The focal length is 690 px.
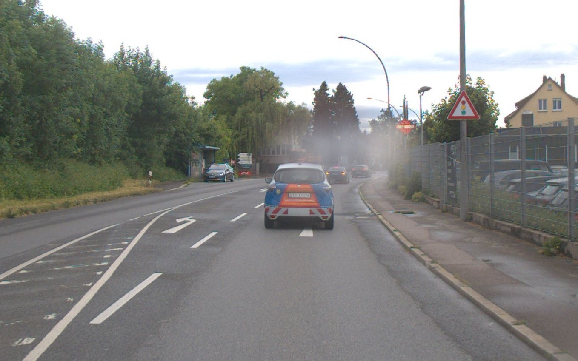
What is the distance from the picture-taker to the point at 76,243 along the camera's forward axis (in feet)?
43.2

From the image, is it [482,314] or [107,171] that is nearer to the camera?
[482,314]

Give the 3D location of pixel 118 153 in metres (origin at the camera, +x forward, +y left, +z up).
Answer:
(42.53, 10.57, 1.61)

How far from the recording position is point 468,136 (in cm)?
3129

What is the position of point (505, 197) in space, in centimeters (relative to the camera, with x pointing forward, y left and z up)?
(1510, -474, -35)

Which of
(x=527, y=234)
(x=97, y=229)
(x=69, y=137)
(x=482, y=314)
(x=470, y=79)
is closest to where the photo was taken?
(x=482, y=314)

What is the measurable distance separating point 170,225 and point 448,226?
262 inches

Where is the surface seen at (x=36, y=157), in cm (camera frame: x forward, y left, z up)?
(2911, 1071, 95)

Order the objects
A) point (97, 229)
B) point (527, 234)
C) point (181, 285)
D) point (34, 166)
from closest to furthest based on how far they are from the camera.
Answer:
point (181, 285) → point (527, 234) → point (97, 229) → point (34, 166)

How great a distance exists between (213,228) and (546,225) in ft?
24.7

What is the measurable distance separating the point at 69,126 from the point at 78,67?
6713mm

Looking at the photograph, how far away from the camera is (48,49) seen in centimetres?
2952

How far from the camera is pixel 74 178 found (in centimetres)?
2984

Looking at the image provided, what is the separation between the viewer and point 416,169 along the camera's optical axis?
3074 cm

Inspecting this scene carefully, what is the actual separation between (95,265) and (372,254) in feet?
15.5

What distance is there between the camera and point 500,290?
8.11 meters

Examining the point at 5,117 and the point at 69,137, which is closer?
the point at 5,117

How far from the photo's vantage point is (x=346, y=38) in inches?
1930

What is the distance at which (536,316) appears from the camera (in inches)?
269

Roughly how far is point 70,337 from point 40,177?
2145 centimetres

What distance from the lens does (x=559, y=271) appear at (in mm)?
9506

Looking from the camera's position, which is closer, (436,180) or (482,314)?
(482,314)

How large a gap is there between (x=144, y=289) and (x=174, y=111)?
134 feet
